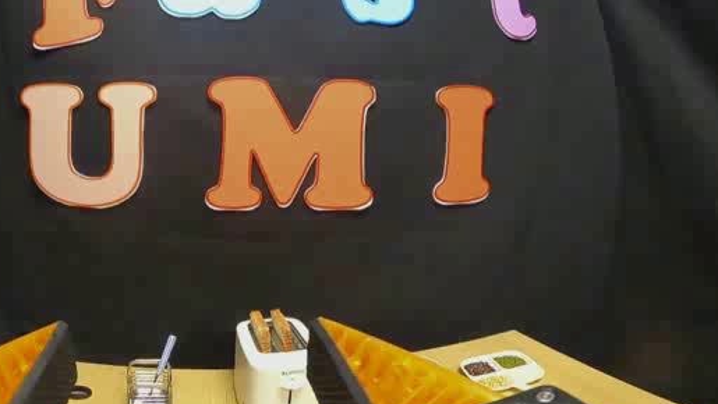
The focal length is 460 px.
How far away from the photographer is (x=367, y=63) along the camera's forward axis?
96.5 centimetres

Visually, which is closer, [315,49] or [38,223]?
[38,223]

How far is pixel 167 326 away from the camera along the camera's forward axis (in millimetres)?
846

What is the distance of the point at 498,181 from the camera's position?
1093 millimetres

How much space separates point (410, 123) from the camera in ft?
3.279

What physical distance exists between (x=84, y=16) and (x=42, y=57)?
14.2cm

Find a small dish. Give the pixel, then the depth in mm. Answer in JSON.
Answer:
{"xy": [501, 371], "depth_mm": 840}

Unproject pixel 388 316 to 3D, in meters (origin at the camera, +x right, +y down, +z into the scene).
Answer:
(0.080, 0.293, 1.007)

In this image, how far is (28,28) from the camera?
710 mm

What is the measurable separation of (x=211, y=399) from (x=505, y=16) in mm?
1216

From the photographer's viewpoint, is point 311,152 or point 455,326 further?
point 455,326

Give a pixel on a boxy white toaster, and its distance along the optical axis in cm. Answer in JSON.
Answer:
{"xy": [275, 378], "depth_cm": 60.4}

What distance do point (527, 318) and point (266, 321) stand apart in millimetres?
746

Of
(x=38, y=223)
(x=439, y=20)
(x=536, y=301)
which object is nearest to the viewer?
(x=38, y=223)

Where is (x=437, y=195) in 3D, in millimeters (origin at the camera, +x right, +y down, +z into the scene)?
(179, -12, 1031)

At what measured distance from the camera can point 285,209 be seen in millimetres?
907

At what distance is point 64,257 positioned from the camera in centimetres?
76.8

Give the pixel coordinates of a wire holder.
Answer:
(149, 389)

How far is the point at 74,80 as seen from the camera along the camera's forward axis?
2.486ft

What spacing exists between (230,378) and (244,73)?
69.8cm
